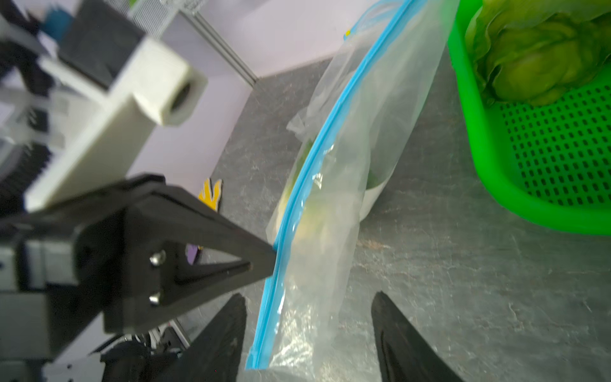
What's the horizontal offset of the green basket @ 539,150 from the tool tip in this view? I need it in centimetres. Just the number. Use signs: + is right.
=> +27
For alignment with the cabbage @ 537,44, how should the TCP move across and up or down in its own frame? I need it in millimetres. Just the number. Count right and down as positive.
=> (+228, -110)
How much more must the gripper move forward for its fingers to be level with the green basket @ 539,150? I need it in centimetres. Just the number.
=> 18
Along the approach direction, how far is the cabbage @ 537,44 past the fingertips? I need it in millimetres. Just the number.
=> 188
